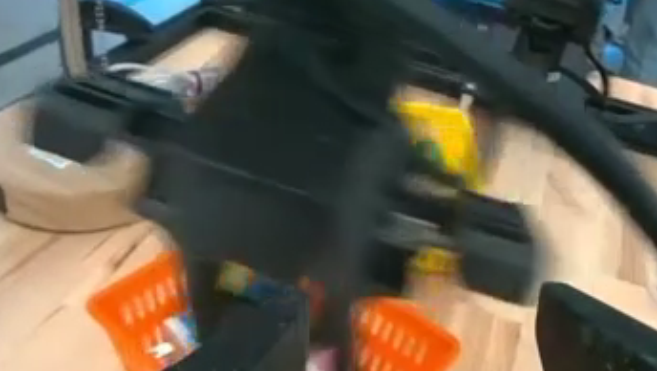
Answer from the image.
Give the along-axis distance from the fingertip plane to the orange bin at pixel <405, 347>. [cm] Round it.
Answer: 19 cm
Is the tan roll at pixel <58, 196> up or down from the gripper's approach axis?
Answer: Down
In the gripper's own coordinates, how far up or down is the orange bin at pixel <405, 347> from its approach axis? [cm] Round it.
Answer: Down by 13 cm
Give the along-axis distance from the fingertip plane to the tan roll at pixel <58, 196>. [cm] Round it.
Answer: 27 cm
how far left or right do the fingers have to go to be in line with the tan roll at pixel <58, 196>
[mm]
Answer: Left by 213 mm
